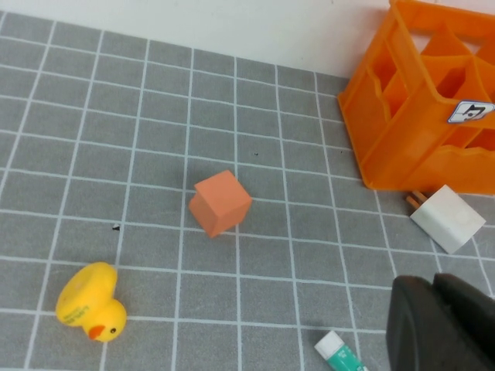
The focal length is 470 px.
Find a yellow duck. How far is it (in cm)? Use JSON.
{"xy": [87, 304], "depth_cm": 30.9}
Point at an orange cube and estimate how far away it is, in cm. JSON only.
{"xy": [220, 202], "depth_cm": 38.3}
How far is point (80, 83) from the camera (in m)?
0.471
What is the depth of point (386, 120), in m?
0.442
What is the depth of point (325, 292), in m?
0.402
